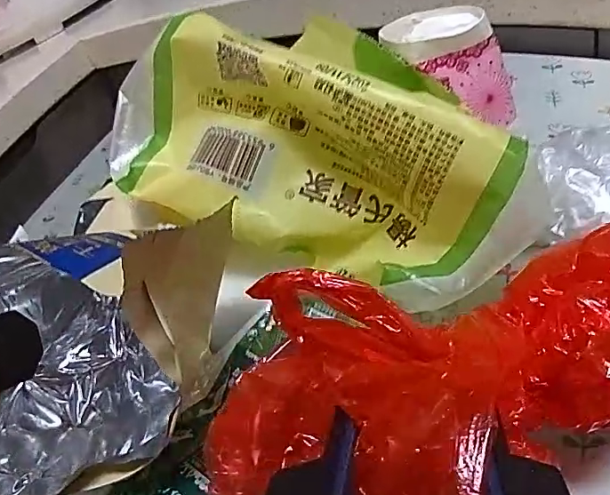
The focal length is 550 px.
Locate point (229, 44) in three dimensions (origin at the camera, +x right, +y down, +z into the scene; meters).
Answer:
(-0.029, -0.072, 0.188)

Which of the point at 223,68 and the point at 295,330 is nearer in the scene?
the point at 295,330

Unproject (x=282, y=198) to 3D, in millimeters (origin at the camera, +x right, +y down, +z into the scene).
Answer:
(-9, -19, 210)

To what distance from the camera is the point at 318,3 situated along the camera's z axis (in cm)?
41.8

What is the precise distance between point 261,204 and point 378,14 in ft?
0.874

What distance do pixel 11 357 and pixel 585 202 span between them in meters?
0.199

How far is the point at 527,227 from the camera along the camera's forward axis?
0.179 metres

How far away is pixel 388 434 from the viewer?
0.104 metres

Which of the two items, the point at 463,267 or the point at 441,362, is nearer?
the point at 441,362

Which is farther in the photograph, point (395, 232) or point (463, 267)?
point (395, 232)

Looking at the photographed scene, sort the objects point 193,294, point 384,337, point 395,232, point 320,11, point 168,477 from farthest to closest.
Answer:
point 320,11 → point 395,232 → point 168,477 → point 193,294 → point 384,337

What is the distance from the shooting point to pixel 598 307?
0.106 meters

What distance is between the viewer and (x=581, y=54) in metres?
0.369

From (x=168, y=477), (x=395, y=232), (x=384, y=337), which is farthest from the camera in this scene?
(x=395, y=232)

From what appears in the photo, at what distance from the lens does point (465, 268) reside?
18.9 cm

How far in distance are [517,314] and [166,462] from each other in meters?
0.124

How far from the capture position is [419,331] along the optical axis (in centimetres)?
12.0

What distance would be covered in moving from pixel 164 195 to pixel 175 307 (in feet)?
0.286

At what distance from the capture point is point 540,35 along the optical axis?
1.213 ft

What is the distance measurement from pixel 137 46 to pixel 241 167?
0.385 metres

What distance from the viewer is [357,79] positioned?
0.578 feet

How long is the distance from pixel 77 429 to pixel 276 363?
5.6cm

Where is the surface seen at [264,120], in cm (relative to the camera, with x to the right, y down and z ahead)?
(-1.6, -4.8, 20.7)
